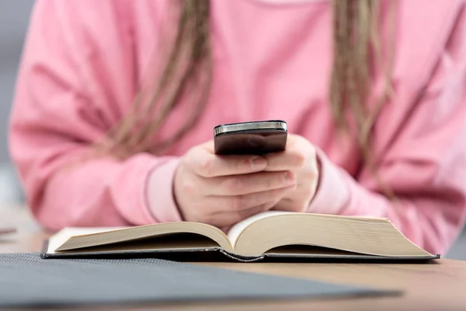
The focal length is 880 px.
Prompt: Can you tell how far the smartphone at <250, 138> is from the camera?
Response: Roughly 72.2 centimeters.

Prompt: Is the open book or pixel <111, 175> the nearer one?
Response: The open book.

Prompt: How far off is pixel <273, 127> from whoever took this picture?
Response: Roughly 69.7 centimeters.

